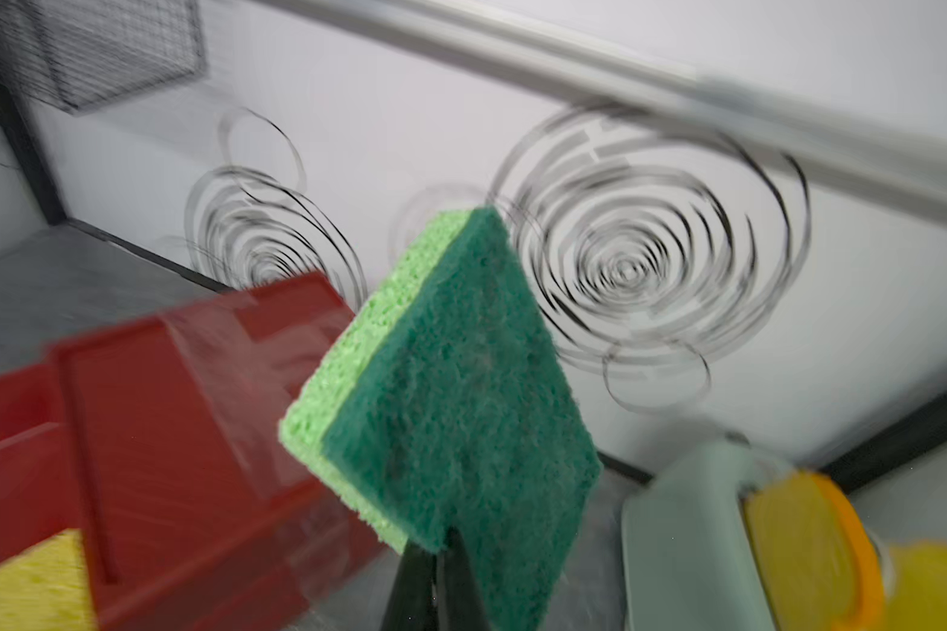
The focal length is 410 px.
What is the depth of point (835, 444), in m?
0.478
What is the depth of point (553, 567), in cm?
12.6
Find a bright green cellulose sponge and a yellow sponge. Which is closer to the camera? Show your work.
Bright green cellulose sponge: at (410, 457), depth ~ 7.9 cm
Yellow sponge: at (816, 560), depth ~ 28.3 cm
Compare the depths: 7.9 < 28.3
Closer to the camera: bright green cellulose sponge
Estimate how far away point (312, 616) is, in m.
0.387
